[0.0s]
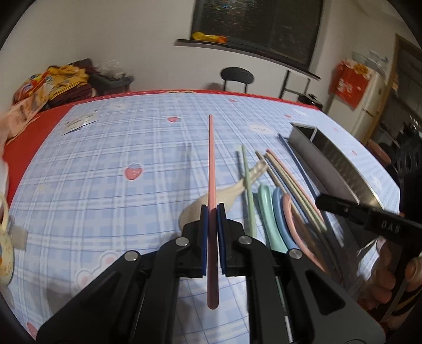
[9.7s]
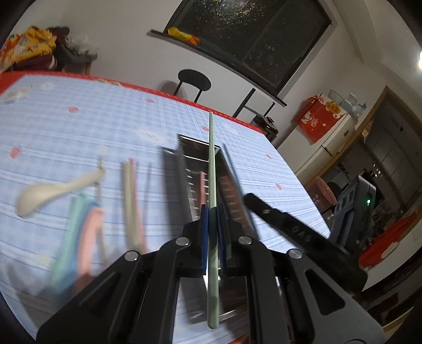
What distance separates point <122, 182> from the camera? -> 20.6 centimeters.
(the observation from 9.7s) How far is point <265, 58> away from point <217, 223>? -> 174.4 centimeters.
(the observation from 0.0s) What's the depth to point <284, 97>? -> 145.4 centimeters.
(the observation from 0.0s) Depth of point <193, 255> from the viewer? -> 7.3 centimeters.
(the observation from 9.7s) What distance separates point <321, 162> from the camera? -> 165.7 centimeters.
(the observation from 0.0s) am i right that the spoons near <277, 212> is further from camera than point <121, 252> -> Yes.
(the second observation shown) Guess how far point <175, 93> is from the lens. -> 105.8 centimeters.
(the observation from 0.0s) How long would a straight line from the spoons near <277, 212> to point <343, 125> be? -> 198.9 centimeters.
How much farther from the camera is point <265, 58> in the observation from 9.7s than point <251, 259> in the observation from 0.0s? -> 122.6 centimeters.
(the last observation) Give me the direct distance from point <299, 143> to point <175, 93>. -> 148.4 centimeters.
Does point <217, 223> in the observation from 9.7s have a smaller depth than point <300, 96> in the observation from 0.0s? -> Yes.
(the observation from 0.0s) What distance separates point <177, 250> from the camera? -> 7.2 centimeters.
